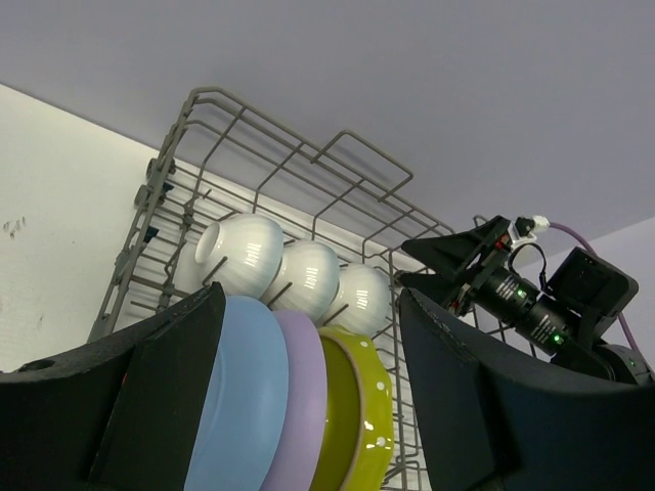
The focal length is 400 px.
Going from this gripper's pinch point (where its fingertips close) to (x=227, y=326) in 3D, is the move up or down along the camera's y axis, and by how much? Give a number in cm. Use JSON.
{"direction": "down", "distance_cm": 4.5}

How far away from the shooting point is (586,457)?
4.8cm

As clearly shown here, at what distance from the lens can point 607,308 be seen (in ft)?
1.351

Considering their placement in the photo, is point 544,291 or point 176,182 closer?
point 544,291

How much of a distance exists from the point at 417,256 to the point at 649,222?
548 mm

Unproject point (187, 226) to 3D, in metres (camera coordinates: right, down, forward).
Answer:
(-0.172, -0.027, 0.499)

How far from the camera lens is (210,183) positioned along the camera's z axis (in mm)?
555

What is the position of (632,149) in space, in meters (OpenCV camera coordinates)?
(0.425, -0.136, 0.548)

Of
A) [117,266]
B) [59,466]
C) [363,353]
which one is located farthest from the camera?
[117,266]

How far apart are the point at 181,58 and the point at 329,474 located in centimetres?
43.3

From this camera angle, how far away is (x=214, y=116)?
0.496 m

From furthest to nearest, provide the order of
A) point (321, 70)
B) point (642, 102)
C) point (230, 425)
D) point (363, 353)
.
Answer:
point (642, 102)
point (321, 70)
point (363, 353)
point (230, 425)

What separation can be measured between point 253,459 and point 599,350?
0.368 m

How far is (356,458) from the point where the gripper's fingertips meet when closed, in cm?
21.3

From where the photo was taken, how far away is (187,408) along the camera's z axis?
115 mm

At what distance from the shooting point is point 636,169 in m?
0.583

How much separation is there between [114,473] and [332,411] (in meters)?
0.282

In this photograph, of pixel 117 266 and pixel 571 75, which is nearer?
pixel 117 266

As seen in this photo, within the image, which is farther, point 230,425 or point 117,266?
point 117,266

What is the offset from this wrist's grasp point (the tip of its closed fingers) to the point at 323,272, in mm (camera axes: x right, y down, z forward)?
(4, 12, 331)

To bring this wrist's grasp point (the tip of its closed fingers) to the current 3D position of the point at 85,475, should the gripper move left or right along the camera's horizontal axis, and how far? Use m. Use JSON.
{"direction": "left", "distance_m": 0.038}

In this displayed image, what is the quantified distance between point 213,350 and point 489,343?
0.092 meters

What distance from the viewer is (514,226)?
1.646ft

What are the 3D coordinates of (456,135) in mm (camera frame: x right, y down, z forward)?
(171, -147, 521)

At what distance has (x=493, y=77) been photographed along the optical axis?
1.463 feet

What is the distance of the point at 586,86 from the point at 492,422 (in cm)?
52.4

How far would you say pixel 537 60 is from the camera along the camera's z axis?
42.8 centimetres
